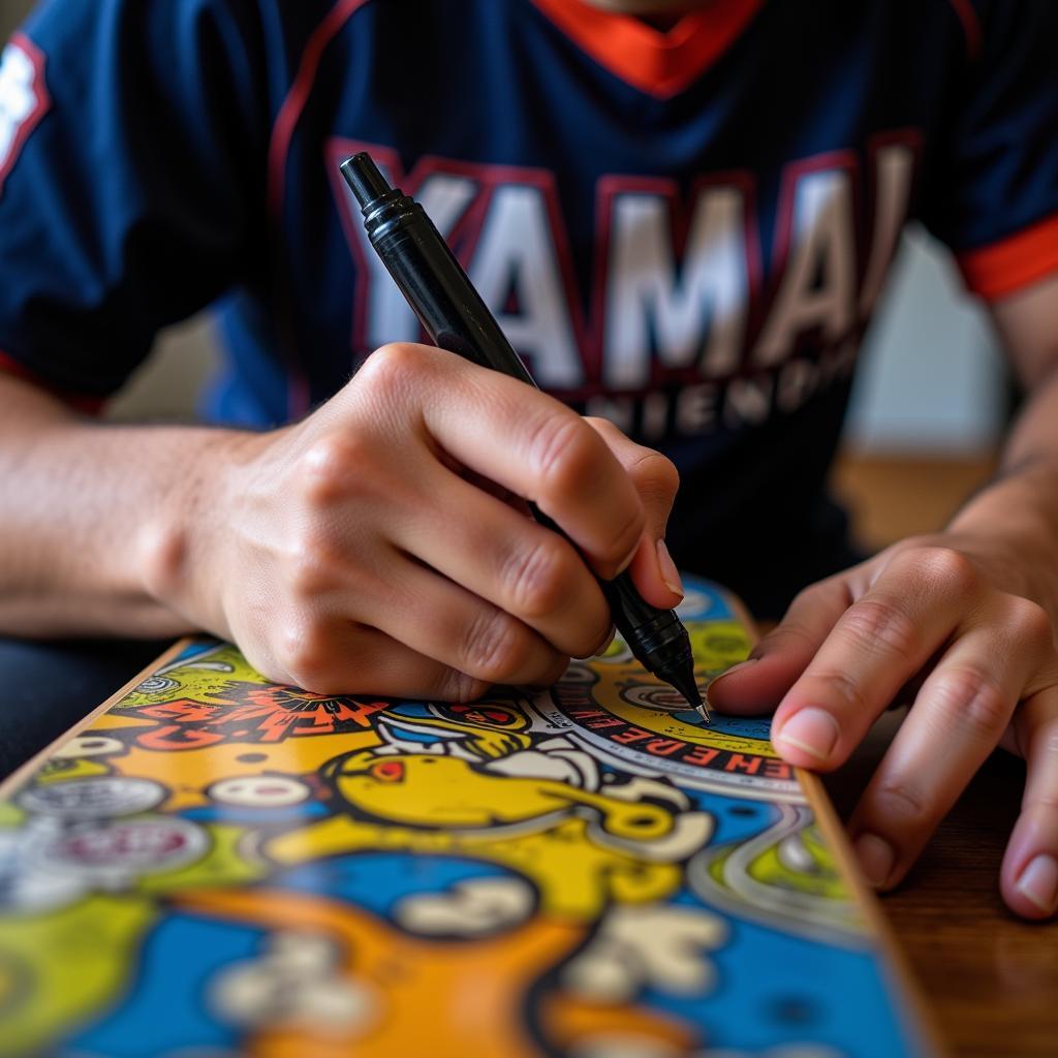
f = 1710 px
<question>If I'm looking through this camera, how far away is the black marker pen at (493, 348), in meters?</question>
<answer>0.366</answer>
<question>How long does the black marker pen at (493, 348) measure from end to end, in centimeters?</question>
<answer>14.0</answer>
